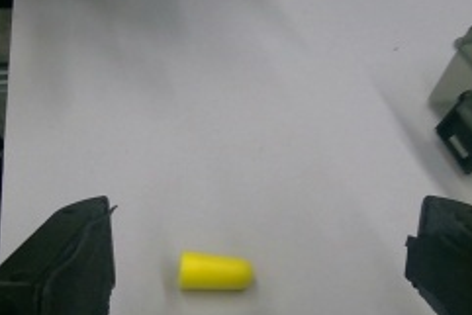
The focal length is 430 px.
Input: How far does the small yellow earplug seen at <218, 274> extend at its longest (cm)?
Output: About 2.5cm.
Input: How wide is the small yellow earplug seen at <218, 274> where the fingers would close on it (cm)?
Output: About 1.2cm.
